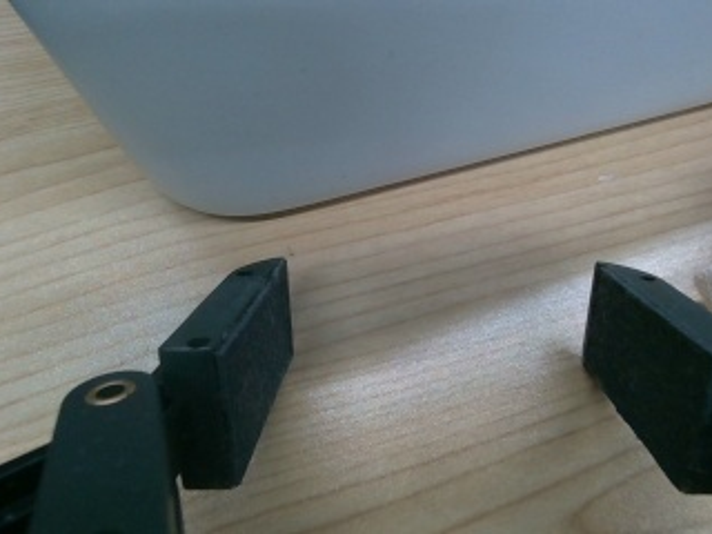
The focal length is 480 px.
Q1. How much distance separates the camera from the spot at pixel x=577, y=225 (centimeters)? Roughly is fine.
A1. 12cm

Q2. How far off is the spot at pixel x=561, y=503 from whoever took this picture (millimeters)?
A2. 90mm

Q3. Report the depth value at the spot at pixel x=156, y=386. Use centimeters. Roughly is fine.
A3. 7cm

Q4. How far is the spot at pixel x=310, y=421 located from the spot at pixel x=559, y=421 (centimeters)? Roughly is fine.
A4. 5cm

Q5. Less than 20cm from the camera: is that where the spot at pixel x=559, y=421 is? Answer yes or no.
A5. yes

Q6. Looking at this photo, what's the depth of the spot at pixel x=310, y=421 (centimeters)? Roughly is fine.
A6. 10cm

